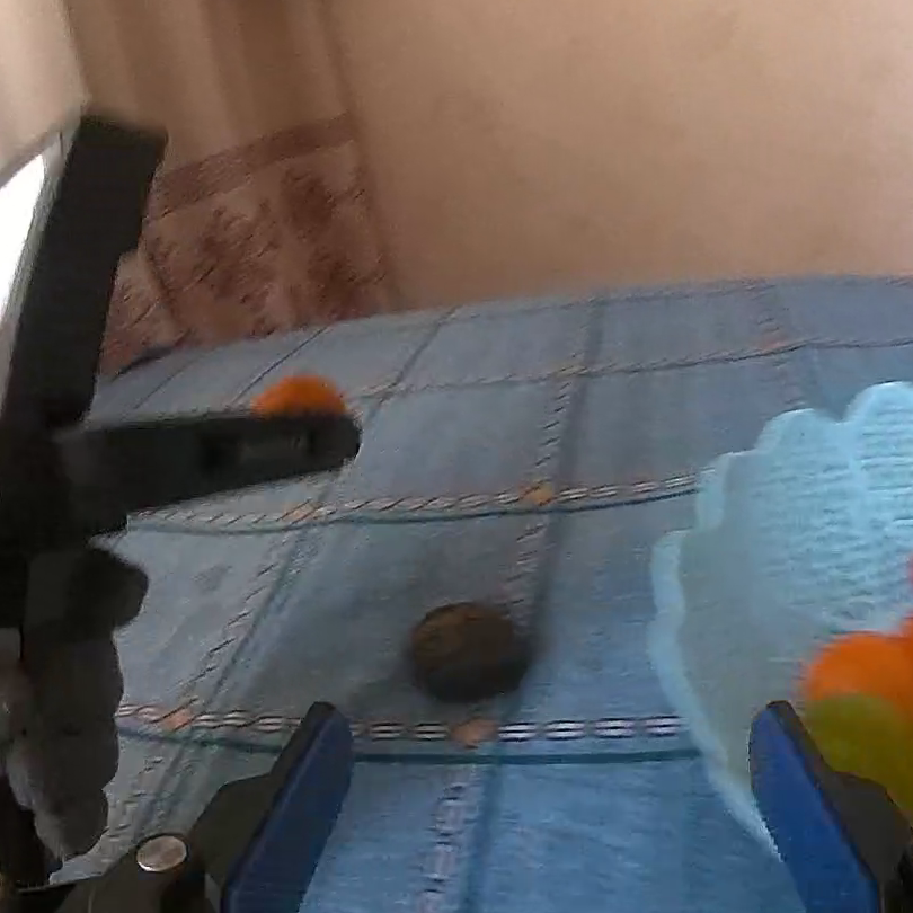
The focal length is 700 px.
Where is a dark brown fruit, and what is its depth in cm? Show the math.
Position in the image: (469, 653)
Opposite edges: (461, 602), (478, 702)
Size in the image = √((478 - 461)² + (702 - 602)²) = 101 px
Real size ≈ 3.5 cm
Depth = focal length × real size / size in the image = 700 × 3.5 / 101 = 24.3 cm
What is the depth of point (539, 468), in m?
0.34
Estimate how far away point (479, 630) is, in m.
0.23
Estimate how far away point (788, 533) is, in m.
0.22
